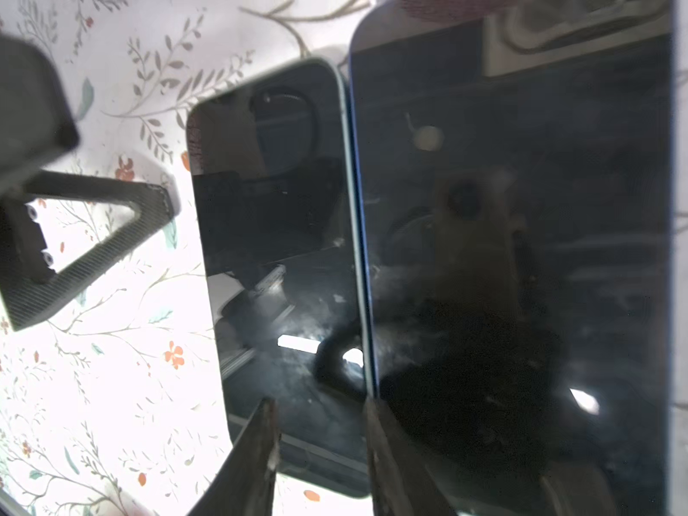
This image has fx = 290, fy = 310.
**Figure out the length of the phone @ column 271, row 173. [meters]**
It's 0.149 meters long.

